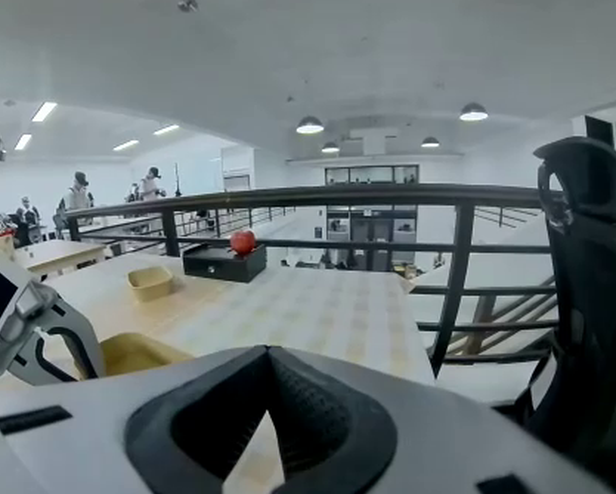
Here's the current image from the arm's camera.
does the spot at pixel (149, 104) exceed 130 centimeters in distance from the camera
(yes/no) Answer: Yes.
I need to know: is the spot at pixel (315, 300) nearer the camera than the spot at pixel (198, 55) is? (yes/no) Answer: Yes.
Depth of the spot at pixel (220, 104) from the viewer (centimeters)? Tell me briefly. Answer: Close to 328 centimeters.
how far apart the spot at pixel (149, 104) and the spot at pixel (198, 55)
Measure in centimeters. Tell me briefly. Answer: It comes to 113 centimeters.
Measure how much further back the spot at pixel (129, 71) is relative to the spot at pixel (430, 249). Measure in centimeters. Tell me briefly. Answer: I'd say 80 centimeters.
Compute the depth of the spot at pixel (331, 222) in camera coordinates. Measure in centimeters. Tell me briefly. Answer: The depth is 763 centimeters.
